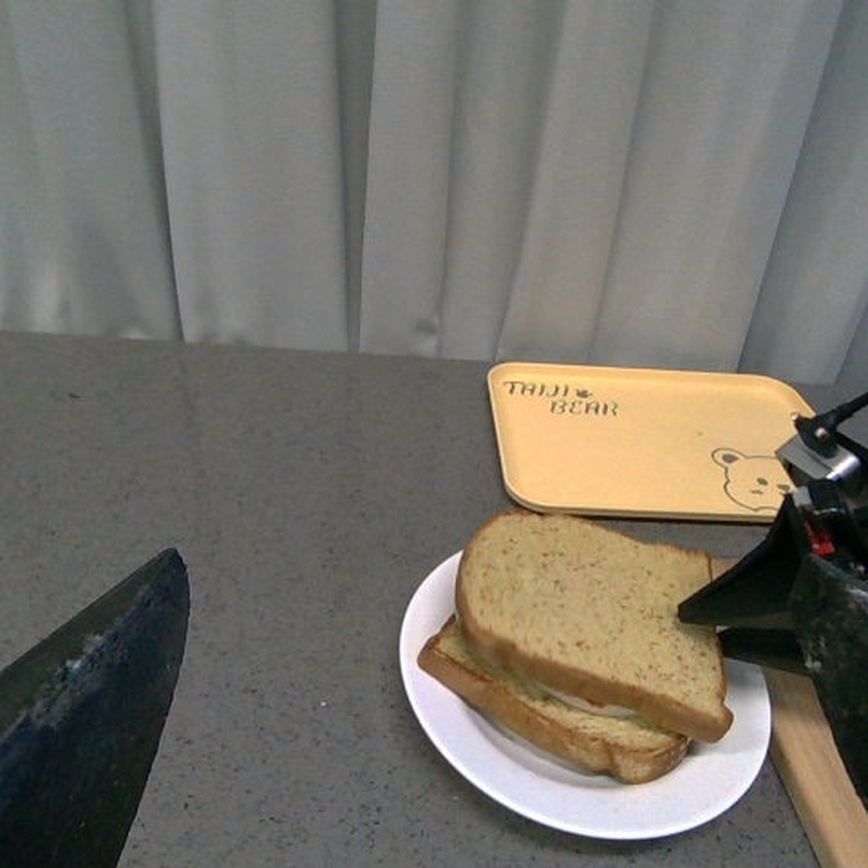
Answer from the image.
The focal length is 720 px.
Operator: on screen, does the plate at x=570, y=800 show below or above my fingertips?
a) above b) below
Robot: b
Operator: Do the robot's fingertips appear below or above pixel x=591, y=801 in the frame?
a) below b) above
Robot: b
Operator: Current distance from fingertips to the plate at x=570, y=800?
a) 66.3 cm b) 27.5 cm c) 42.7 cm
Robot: b
